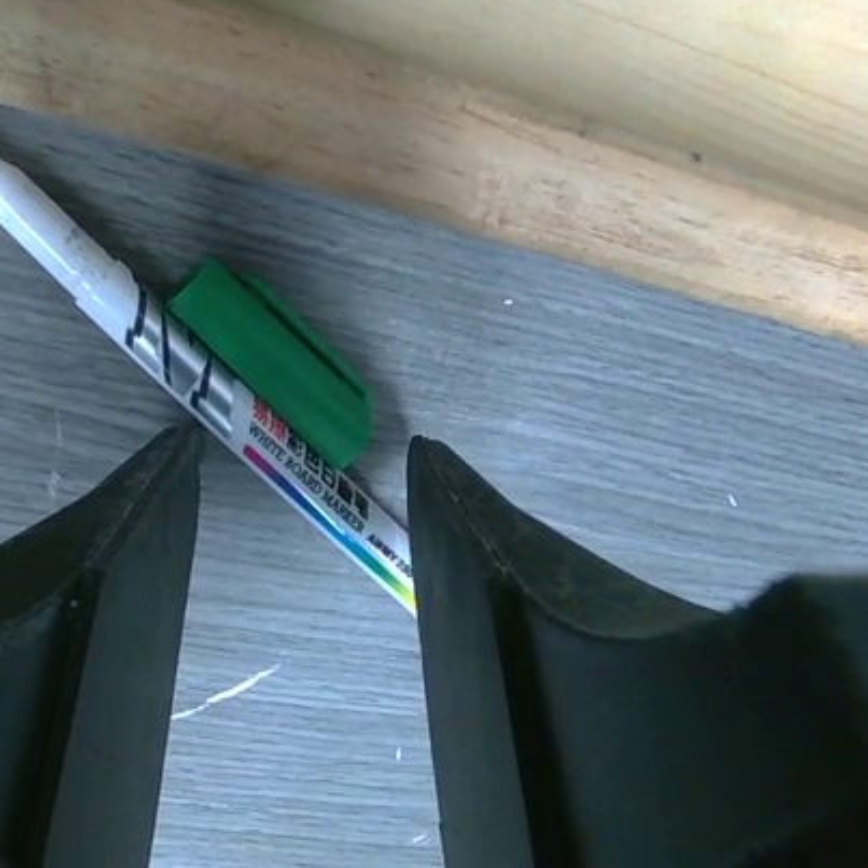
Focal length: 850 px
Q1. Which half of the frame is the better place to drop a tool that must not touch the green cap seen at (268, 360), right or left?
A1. right

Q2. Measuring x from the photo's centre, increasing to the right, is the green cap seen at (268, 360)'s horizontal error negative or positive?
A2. negative

